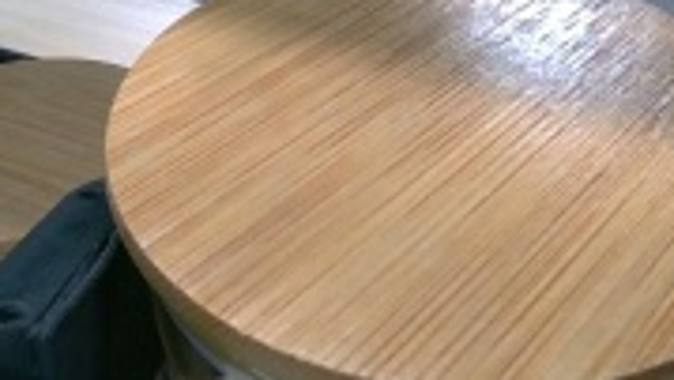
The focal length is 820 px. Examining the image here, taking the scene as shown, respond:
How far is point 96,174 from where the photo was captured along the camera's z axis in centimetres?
16.4

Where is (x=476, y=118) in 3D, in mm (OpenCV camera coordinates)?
(12, -6, 69)

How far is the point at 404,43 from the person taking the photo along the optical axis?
0.253ft

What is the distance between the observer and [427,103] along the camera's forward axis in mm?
71

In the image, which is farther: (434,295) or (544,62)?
(544,62)

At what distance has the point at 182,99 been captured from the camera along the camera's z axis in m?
0.070

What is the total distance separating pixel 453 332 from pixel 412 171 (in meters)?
0.016

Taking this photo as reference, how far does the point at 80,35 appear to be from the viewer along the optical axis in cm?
42.0

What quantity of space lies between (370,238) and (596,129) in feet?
0.078

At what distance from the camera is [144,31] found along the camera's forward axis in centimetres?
42.7

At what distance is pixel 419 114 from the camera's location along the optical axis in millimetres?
70

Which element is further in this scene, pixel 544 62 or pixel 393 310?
pixel 544 62

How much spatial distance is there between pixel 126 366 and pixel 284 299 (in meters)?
0.029

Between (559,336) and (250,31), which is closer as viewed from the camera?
(559,336)

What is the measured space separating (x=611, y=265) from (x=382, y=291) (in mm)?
17

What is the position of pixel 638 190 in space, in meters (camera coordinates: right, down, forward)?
(0.024, 0.000, 0.063)

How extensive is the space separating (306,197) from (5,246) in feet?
0.344

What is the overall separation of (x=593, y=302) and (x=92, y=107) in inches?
5.84

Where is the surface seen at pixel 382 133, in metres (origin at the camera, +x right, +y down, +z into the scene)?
(0.004, -0.005, 0.067)

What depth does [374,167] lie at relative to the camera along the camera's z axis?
64mm

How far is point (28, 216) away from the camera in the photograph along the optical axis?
15.3 centimetres
